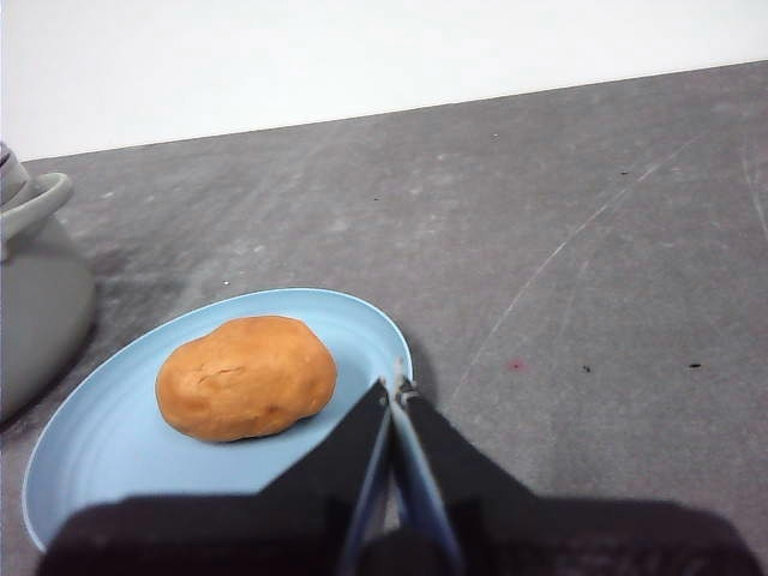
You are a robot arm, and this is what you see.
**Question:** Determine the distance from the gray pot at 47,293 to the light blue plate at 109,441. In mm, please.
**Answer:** 106

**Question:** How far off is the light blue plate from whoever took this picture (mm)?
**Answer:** 298

